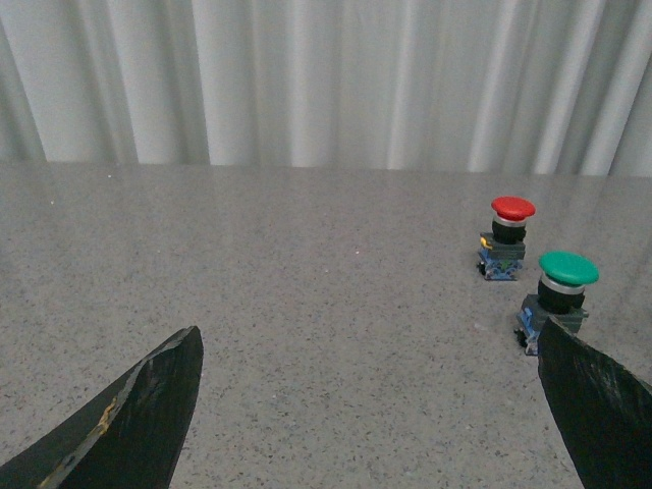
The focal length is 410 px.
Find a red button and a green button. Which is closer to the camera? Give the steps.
Red button: at (510, 208), depth ≈ 36.3 cm
Green button: at (568, 269), depth ≈ 27.7 cm
Compare the depths: 27.7 < 36.3
Closer to the camera: green button
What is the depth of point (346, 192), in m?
0.599
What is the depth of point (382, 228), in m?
0.494
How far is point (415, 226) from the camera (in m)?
0.500
